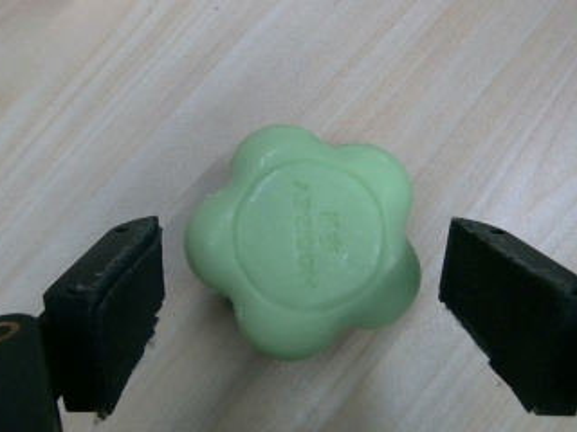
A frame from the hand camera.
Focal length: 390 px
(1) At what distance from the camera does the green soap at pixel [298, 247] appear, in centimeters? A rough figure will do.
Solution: 10
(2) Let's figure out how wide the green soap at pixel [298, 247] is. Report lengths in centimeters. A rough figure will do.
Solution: 6
